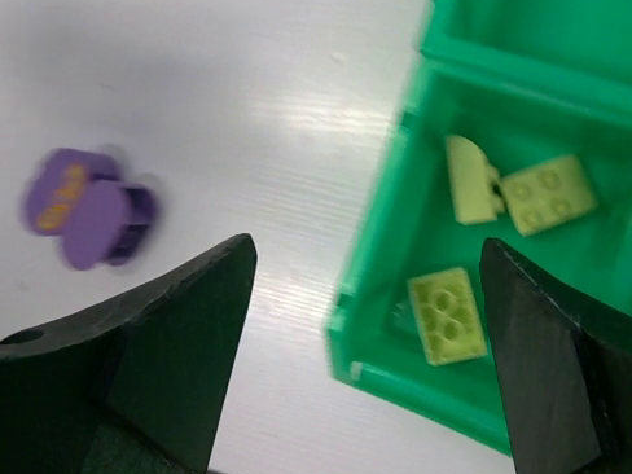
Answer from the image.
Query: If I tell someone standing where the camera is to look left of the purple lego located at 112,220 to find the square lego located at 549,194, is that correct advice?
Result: No
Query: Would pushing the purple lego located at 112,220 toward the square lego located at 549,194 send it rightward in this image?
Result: Yes
